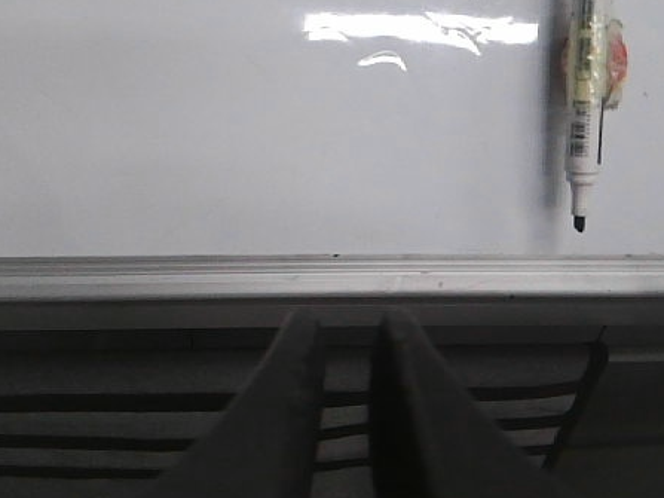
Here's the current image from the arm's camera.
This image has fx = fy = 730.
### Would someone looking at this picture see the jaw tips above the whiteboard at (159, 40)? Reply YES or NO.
NO.

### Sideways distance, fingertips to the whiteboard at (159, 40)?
Left: 7.7 cm.

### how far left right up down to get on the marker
Right: 10.2 cm; up: 0.6 cm.

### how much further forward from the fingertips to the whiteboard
21.2 cm.

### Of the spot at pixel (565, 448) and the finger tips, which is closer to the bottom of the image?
The spot at pixel (565, 448).

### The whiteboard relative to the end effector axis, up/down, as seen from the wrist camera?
Up: 0.7 cm.

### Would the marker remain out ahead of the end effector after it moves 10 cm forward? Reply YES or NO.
YES.

